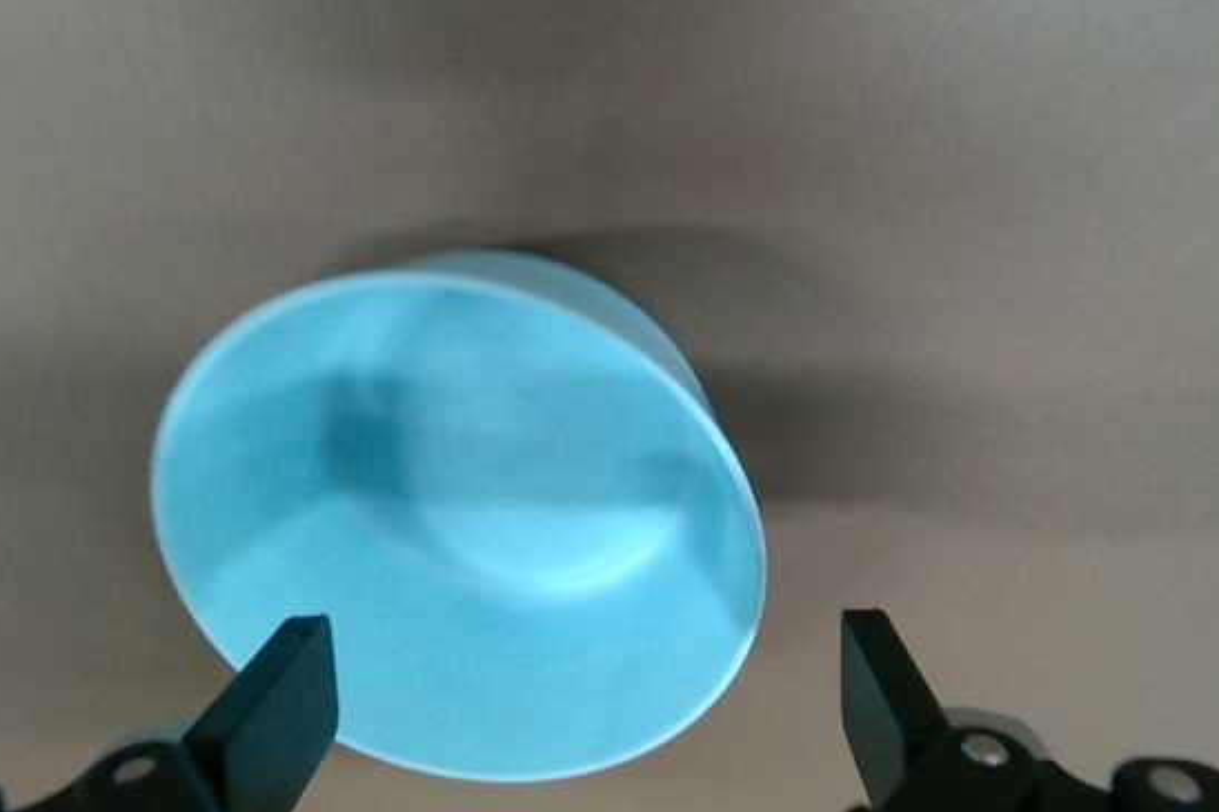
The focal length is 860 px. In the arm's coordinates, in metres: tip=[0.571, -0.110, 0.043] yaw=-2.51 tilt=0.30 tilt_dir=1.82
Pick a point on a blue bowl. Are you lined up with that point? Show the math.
Blue bowl: at (459, 454)
Going straight down, the gripper lands at: (621, 490)
Gap right in the image ≈ -0.040 m
Gap up in the image ≈ 0.007 m
Image right, in the arm's axes = (cos(yaw), sin(yaw)) = (cos(-2.51), sin(-2.51)) = (-0.807, -0.590)
Image up, in the arm's axes = (-sin(yaw), cos(yaw)) = (0.590, -0.807)
Move = gap right * image right + gap up * image up = -0.040 * (-0.807, -0.590) + 0.007 * (0.590, -0.807) = (0.036, 0.018) m
Goal = tip + move = (0.571, -0.110) + (0.036, 0.018) = (0.607, -0.092) m
Distance to move = sqrt(0.036^2 + 0.018^2) = 0.040 m
Lined up (within 0.02 m)? 0.040 >= 0.02, so no
